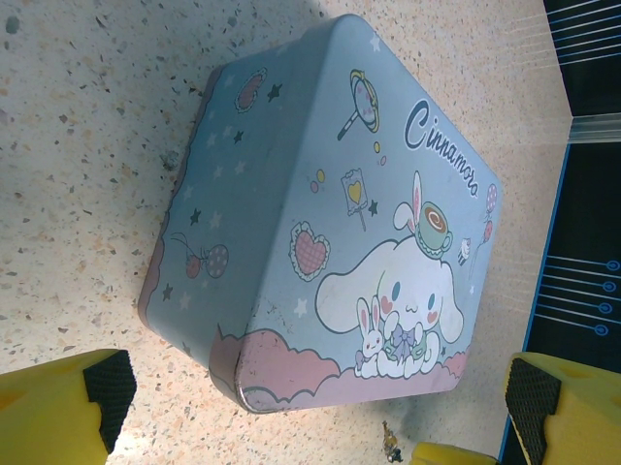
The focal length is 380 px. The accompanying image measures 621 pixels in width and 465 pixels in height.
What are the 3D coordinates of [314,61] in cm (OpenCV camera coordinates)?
(0.1, -5.4, 11.9)

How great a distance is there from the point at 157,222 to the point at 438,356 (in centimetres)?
15.2

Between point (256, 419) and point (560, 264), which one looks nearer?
point (256, 419)

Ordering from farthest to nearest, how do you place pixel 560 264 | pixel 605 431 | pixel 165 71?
pixel 560 264 → pixel 165 71 → pixel 605 431

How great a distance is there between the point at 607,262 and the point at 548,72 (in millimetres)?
338

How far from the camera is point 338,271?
130 mm

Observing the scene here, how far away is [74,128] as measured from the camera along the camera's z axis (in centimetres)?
13.2

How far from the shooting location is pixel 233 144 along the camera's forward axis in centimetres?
13.9

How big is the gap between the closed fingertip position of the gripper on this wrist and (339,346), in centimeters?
4.3

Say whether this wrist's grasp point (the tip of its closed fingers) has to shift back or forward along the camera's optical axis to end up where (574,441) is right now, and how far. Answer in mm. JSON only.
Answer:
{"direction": "back", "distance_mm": 24}

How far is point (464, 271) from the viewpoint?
0.675 feet

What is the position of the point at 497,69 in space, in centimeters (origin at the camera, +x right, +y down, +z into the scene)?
(20.1, -17.6, 40.3)

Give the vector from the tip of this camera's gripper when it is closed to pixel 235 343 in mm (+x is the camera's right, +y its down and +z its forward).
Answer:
(-23, -2, 16)

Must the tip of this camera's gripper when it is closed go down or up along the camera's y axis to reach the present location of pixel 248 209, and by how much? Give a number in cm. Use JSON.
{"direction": "up", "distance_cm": 4.1}

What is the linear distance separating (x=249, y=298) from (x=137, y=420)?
3.87 inches

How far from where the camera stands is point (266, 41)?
0.611ft

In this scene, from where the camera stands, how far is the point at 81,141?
0.442 feet

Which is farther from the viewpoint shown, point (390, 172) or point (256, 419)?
point (256, 419)

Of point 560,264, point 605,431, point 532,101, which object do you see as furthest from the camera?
point 560,264

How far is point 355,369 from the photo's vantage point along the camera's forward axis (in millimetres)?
143

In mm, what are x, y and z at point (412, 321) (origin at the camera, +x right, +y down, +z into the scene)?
(46, 40, 170)

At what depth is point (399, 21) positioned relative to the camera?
0.264 m

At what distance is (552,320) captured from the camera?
65.6cm

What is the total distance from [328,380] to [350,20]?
0.395 ft

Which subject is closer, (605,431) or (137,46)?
(605,431)

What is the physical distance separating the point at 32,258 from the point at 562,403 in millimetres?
156

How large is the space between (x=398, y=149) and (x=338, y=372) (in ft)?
0.283
